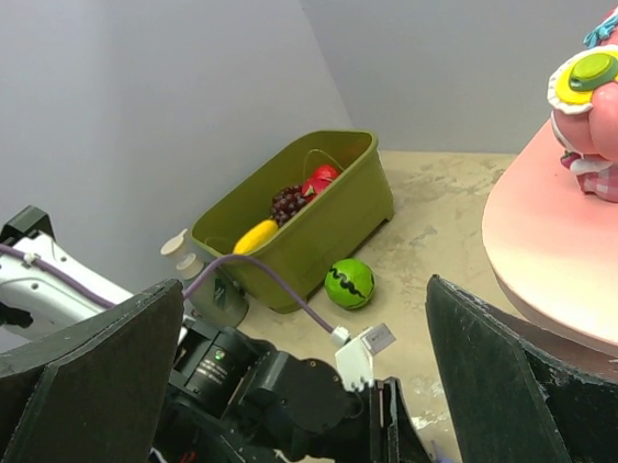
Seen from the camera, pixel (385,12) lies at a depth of 33.8 inches.
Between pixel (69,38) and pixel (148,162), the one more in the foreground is pixel (69,38).
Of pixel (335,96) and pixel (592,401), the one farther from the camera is pixel (335,96).
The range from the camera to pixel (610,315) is 5.8 inches.
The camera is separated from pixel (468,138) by 36.3 inches.
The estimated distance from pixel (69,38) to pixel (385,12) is 23.1 inches.
